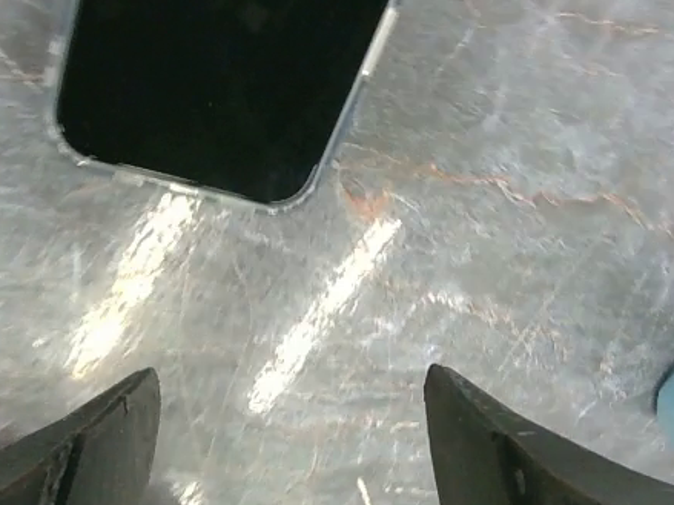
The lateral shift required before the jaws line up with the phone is 0.015 m to the left.
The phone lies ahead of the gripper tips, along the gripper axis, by 0.058 m.
